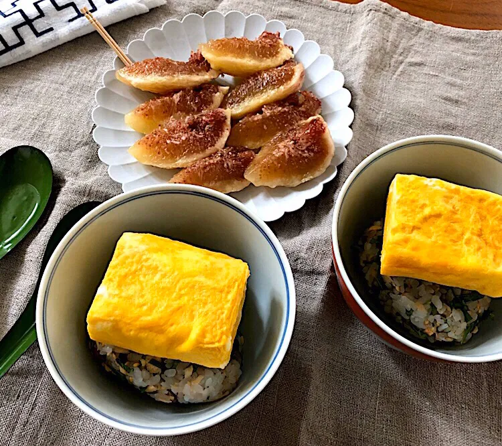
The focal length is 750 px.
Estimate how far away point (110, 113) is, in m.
0.492
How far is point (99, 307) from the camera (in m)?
0.341
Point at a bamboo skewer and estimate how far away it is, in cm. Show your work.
Location: (106, 37)
Edges: (82, 8), (130, 64)
Apparent size = √((130 - 82)² + (64 - 8)²) = 74 px
True size ≈ 4.9 cm
Depth = focal length · true size / apparent size = 750 · 4.9 / 74 = 49.7 cm
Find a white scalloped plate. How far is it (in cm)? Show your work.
Location: (181, 49)
Edges: (96, 99), (353, 113)
Apparent size = √((353 - 96)² + (113 - 99)²) = 257 px
True size ≈ 17.0 cm
Depth = focal length · true size / apparent size = 750 · 17.0 / 257 = 49.6 cm
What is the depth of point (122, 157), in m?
0.475
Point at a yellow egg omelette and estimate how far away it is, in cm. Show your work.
Location: (170, 301)
Edges: (96, 291), (241, 310)
Apparent size = √((241 - 96)² + (310 - 291)²) = 146 px
True size ≈ 6.7 cm
Depth = focal length · true size / apparent size = 750 · 6.7 / 146 = 34.4 cm
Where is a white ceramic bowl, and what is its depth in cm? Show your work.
Location: (193, 229)
Edges: (44, 359), (279, 245)
Apparent size = √((279 - 44)² + (359 - 245)²) = 261 px
True size ≈ 12.7 cm
Depth = focal length · true size / apparent size = 750 · 12.7 / 261 = 36.5 cm
